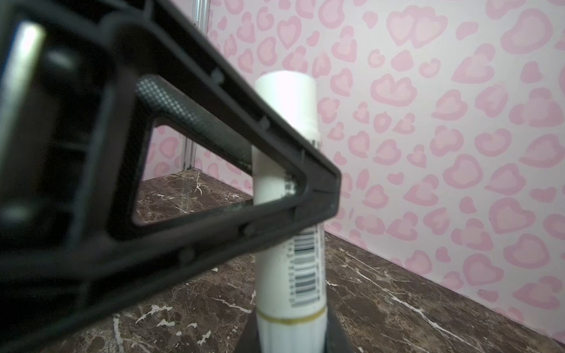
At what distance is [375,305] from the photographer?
0.41m

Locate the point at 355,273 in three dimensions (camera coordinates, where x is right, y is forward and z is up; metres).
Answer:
(0.157, 0.480, -0.194)

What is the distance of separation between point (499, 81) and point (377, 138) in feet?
0.82

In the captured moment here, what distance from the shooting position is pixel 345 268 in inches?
19.23

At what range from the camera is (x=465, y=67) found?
0.45m

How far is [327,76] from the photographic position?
58.3 centimetres

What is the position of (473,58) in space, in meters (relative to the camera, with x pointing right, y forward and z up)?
(0.394, 0.445, 0.229)

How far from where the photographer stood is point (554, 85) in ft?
1.31

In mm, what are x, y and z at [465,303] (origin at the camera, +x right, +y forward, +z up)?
(390, 468, -252)

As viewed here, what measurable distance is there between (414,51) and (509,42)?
0.16m

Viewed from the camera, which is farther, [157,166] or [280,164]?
[157,166]

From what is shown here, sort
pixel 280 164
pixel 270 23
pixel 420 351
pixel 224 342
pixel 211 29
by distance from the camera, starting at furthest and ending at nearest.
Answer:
pixel 211 29 > pixel 270 23 > pixel 420 351 > pixel 224 342 > pixel 280 164

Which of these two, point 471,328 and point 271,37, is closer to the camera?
point 471,328

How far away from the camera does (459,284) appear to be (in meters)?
0.52

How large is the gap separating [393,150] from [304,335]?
550 millimetres

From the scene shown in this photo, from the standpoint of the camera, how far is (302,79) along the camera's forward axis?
0.254ft

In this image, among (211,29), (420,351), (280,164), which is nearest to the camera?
(280,164)

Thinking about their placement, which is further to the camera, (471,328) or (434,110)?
(434,110)

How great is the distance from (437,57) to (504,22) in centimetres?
11.6

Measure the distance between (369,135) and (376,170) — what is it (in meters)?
0.09

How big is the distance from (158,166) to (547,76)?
98.4cm

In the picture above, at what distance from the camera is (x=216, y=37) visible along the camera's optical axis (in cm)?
71.1

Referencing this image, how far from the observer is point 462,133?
47.2 centimetres
